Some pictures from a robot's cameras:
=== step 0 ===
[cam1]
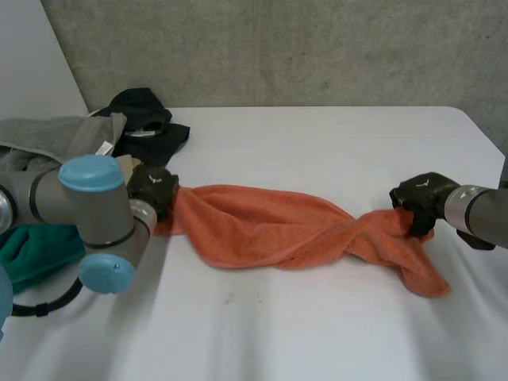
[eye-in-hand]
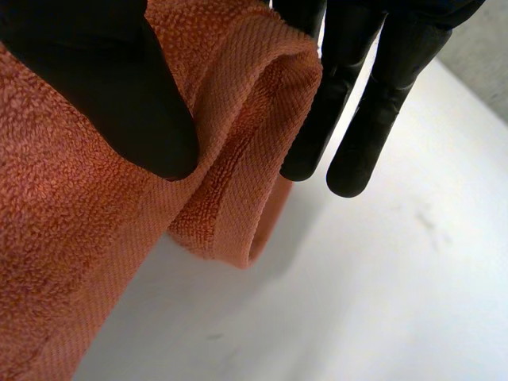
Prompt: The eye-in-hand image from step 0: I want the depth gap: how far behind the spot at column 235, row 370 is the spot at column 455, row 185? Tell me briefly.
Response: I'd say 0.172 meters.

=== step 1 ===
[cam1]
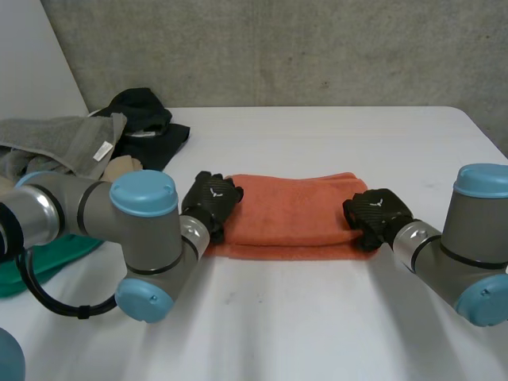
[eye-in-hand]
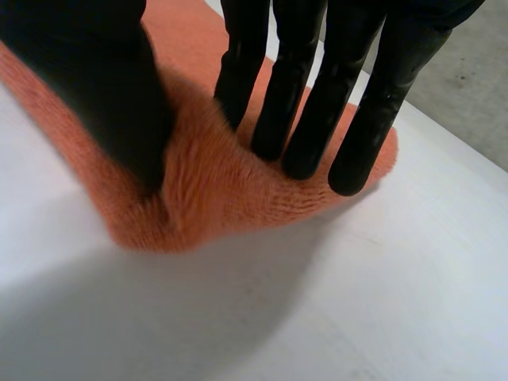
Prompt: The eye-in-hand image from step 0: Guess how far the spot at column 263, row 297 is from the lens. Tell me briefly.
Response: The spot at column 263, row 297 sits about 0.158 meters away.

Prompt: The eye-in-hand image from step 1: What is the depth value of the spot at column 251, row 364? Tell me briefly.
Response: It's 0.099 meters away.

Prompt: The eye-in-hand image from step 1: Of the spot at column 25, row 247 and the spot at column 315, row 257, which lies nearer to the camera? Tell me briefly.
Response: Going with the spot at column 25, row 247.

